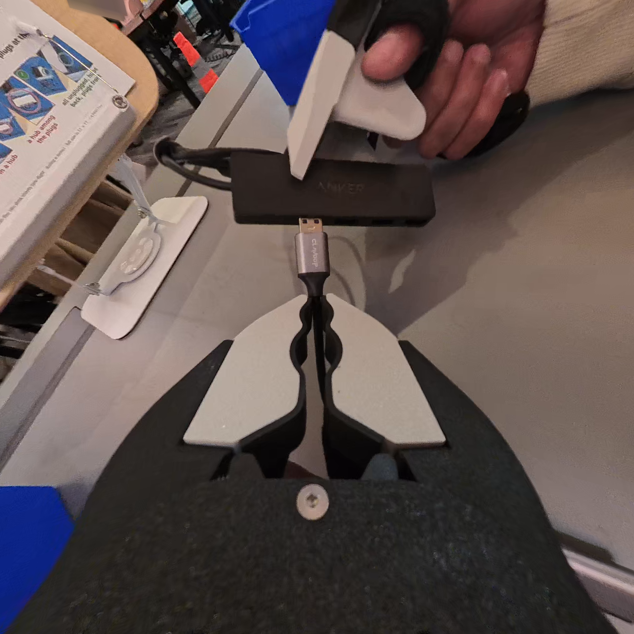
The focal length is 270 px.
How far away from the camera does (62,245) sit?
1087 mm

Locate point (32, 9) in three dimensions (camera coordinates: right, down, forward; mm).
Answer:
(-254, -274, 237)

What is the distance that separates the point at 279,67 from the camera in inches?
13.02

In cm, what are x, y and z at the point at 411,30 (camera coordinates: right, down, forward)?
(4.1, -12.4, 11.5)

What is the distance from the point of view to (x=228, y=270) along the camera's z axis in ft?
0.957

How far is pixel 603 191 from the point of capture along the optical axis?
15.8 cm

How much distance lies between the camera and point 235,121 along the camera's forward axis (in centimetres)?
45.1

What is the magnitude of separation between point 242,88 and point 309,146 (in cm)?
53.3

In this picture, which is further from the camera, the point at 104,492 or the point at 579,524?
the point at 579,524

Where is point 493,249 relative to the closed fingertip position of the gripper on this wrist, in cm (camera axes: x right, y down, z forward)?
(11.6, -3.5, 3.0)

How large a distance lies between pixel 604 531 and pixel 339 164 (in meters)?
0.200

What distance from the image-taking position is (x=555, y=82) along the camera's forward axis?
0.523 feet

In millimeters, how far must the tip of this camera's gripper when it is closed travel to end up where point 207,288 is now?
195

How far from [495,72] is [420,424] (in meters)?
0.193

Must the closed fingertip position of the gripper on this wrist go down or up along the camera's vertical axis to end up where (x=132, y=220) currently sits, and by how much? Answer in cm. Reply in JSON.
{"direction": "up", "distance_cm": 16.3}

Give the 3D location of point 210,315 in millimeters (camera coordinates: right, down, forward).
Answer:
(-109, -1, 274)

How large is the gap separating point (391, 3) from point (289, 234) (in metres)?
0.176

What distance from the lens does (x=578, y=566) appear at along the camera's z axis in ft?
0.349

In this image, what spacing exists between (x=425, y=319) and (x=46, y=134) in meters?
0.361

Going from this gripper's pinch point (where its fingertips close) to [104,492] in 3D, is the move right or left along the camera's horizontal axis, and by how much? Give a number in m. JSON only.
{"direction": "left", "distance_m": 0.042}

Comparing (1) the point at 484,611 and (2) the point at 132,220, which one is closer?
(1) the point at 484,611

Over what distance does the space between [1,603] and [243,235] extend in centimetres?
31.7

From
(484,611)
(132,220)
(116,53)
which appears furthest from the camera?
(132,220)

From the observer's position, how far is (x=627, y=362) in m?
0.124

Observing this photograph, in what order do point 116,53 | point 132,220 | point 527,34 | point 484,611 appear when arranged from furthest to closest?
point 132,220, point 116,53, point 527,34, point 484,611

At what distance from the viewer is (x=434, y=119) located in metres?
0.157
